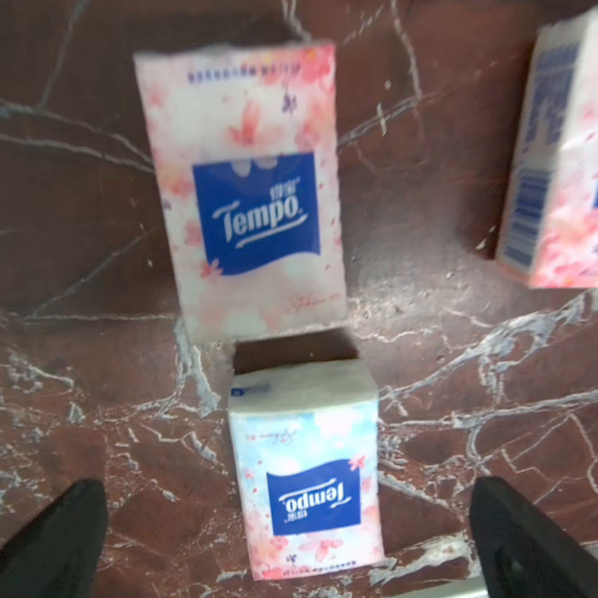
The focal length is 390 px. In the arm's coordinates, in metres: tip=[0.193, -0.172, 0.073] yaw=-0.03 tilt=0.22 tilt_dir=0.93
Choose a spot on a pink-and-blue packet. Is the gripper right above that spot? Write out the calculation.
Pink-and-blue packet: at (308, 470)
Where the gripper would land: (273, 395)
Gap right in the picture ≈ 0.011 m
Gap up in the picture ≈ -0.025 m
Picture right, in the arm's axes = (cos(yaw), sin(yaw)) = (cos(-0.03), sin(-0.03)) = (1.000, -0.030)
Picture up, in the arm's axes = (-sin(yaw), cos(yaw)) = (0.030, 1.000)
Move = gap right · picture right + gap up · picture up = 0.011 · (1.000, -0.030) + (-0.025) · (0.030, 1.000) = (0.010, -0.025) m
New position = tip + move = (0.193, -0.172) + (0.010, -0.025) = (0.203, -0.197) m
Length of the move = √(0.010² + (-0.025)²) = 0.027 m
Lined up (within 0.02 m)? 0.027 ≥ 0.02, so no
